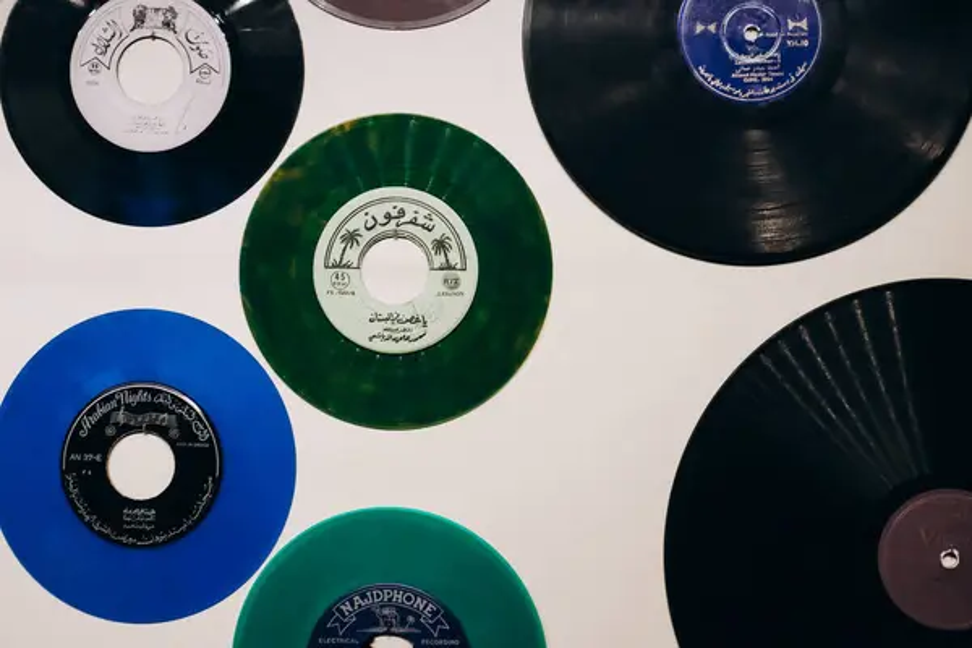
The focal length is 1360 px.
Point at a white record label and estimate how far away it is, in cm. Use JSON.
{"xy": [417, 230], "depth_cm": 75.5}
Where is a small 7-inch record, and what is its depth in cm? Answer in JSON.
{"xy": [444, 235], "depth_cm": 75.4}
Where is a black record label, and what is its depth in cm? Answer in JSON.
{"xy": [122, 425], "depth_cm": 76.4}
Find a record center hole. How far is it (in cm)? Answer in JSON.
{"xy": [141, 467], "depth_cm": 76.7}
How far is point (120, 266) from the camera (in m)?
0.78
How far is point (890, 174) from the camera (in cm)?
74.1
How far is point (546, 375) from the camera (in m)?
0.76
